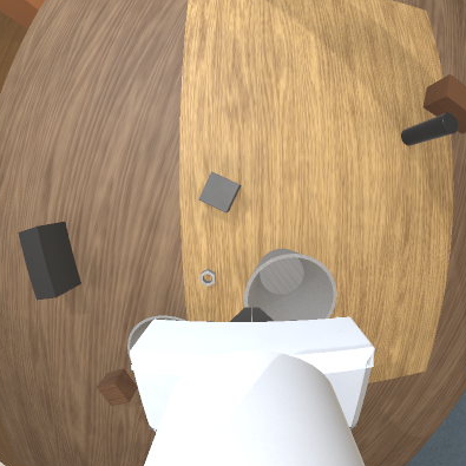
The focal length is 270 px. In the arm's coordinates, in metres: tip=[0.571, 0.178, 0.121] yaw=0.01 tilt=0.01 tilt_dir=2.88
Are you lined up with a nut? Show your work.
Nut: pixel (208, 282)
Going straight down, the gripper lands at: (252, 281)
Error right in the image ~ -0.048 m
Error up in the image ~ -0.026 m
Image right, in the arm's axes = (cos(yaw), sin(yaw)) = (cos(0.01), sin(0.01)) = (1.000, 0.010)
Image up, in the arm's axes = (-sin(yaw), cos(yaw)) = (-0.010, 1.000)
Move = error right * image right + error up * image up = -0.048 * (1.000, 0.010) + (-0.026) * (-0.010, 1.000) = (-0.048, -0.026) m
New position = tip + move = (0.571, 0.178) + (-0.048, -0.026) = (0.523, 0.152) m
Length of the move = sqrt((-0.048)**2 + (-0.026)**2) = 0.055 m
Lined up (within 0.02 m)? 0.055 >= 0.02, so no
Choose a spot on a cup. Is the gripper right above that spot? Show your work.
Cup: pixel (291, 287)
Going straight down, the gripper lands at: (252, 281)
Error right in the image ~ 0.044 m
Error up in the image ~ -0.032 m
Image right, in the arm's axes = (cos(yaw), sin(yaw)) = (cos(0.01), sin(0.01)) = (1.000, 0.010)
Image up, in the arm's axes = (-sin(yaw), cos(yaw)) = (-0.010, 1.000)
Move = error right * image right + error up * image up = 0.044 * (1.000, 0.010) + (-0.032) * (-0.010, 1.000) = (0.044, -0.032) m
New position = tip + move = (0.571, 0.178) + (0.044, -0.032) = (0.615, 0.146) m
Length of the move = sqrt(0.044**2 + (-0.032)**2) = 0.054 m
Lined up (within 0.02 m)? 0.054 >= 0.02, so no
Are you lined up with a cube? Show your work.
Cube: pixel (117, 387)
Going straight down, the gripper lands at: (252, 281)
Error right in the image ~ -0.176 m
Error up in the image ~ -0.167 m
Image right, in the arm's axes = (cos(yaw), sin(yaw)) = (cos(0.01), sin(0.01)) = (1.000, 0.010)
Image up, in the arm's axes = (-sin(yaw), cos(yaw)) = (-0.010, 1.000)
Move = error right * image right + error up * image up = -0.176 * (1.000, 0.010) + (-0.167) * (-0.010, 1.000) = (-0.174, -0.169) m
New position = tip + move = (0.571, 0.178) + (-0.174, -0.169) = (0.397, 0.009) m
Length of the move = sqrt((-0.174)**2 + (-0.169)**2) = 0.243 m
Lined up (within 0.02 m)? 0.243 >= 0.02, so no
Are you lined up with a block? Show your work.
Block: pixel (220, 192)
Going straight down, the gripper lands at: (252, 281)
Error right in the image ~ -0.029 m
Error up in the image ~ 0.071 m
Image right, in the arm's axes = (cos(yaw), sin(yaw)) = (cos(0.01), sin(0.01)) = (1.000, 0.010)
Image up, in the arm's axes = (-sin(yaw), cos(yaw)) = (-0.010, 1.000)
Move = error right * image right + error up * image up = -0.029 * (1.000, 0.010) + 0.071 * (-0.010, 1.000) = (-0.030, 0.071) m
New position = tip + move = (0.571, 0.178) + (-0.030, 0.071) = (0.541, 0.249) m
Length of the move = sqrt((-0.030)**2 + 0.071**2) = 0.077 m
Lined up (within 0.02 m)? 0.077 >= 0.02, so no
